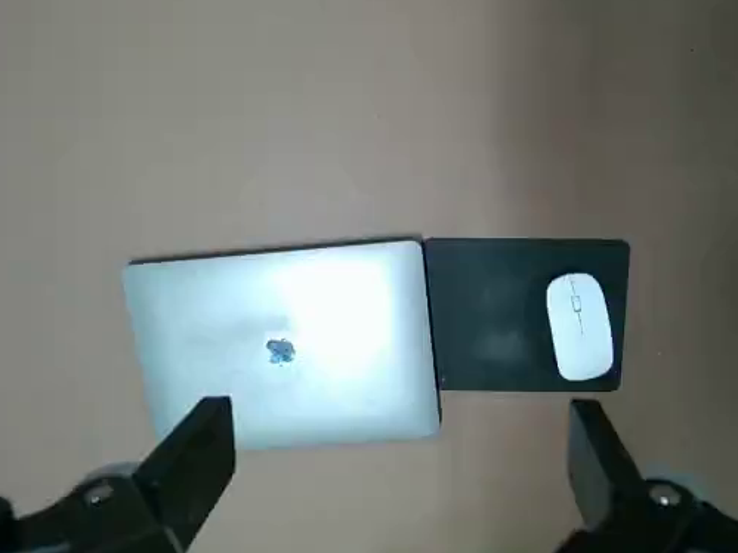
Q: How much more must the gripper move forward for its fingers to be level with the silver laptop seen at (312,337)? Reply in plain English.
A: 41.0 centimeters in the pointing direction.
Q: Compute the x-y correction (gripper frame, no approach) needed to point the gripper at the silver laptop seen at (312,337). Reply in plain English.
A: Move the gripper 12.3 centimeters to the left and 12.0 centimeters down.
